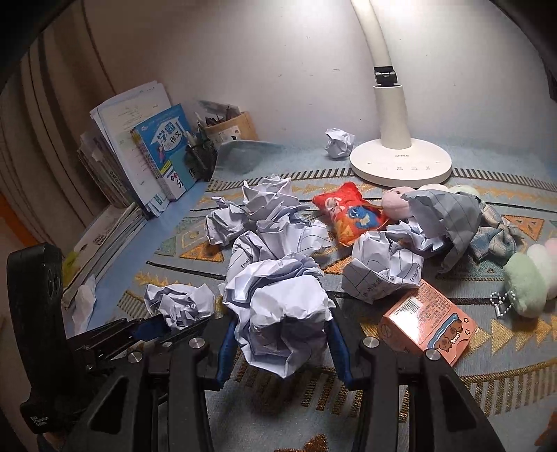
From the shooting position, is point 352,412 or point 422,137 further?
point 422,137

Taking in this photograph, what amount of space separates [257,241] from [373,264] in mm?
91

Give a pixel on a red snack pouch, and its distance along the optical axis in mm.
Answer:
(348,212), 184 mm

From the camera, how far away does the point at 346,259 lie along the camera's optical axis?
6.98 inches

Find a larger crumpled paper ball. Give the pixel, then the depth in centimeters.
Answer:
[282,313], 9.3 centimeters

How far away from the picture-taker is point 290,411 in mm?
105

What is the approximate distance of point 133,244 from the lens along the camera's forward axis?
0.373 meters

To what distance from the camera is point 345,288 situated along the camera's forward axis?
135 millimetres

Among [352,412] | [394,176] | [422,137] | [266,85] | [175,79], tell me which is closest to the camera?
[352,412]

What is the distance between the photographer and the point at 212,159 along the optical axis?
426mm

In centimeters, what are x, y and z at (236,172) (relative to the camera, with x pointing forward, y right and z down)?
(39.5, -8.5, -14.4)

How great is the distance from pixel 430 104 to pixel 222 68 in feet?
1.302

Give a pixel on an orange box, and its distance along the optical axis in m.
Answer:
[424,319], 0.099 m

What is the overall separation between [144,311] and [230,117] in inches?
13.54

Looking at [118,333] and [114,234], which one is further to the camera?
[114,234]

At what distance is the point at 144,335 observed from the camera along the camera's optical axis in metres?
0.144

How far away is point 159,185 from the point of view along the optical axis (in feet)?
1.386

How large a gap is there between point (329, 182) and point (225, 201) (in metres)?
0.138

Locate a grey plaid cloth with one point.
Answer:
(492, 245)

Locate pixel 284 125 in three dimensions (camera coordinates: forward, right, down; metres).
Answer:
(0.371, 0.007, -0.237)

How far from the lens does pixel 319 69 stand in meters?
0.269
